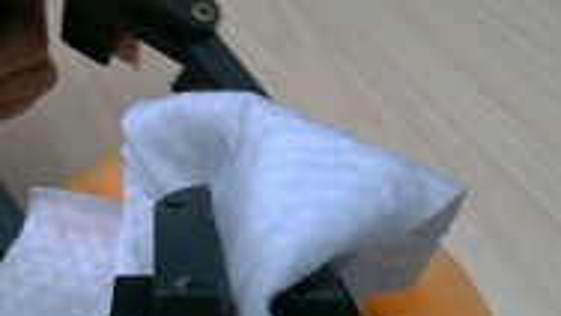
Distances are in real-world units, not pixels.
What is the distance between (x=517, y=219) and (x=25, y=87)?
210mm

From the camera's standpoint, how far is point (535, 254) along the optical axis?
284mm

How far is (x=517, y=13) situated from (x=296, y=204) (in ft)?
1.153

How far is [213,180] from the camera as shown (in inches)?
4.38

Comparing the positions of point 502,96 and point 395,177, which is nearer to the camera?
point 395,177

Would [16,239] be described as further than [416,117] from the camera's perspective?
No

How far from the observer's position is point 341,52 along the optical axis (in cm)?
36.8

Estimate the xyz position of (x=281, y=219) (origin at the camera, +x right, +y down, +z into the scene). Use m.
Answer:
(0.000, 0.008, 0.088)

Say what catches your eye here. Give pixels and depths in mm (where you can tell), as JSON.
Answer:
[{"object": "plush", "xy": [452, 314]}, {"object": "wipe", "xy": [270, 174], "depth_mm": 95}]

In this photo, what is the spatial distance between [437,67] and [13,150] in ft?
0.731

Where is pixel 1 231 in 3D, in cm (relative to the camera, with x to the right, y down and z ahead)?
(-5.5, 1.4, 12.1)

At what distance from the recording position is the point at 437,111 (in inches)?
13.38

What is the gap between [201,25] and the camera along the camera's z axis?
161mm

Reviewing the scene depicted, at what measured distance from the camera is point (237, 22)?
0.382 metres

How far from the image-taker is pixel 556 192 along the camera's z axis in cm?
31.0

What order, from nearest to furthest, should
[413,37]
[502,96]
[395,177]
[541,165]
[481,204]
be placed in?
[395,177] → [481,204] → [541,165] → [502,96] → [413,37]

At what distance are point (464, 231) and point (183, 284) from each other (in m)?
0.230

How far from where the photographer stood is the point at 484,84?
0.357 meters
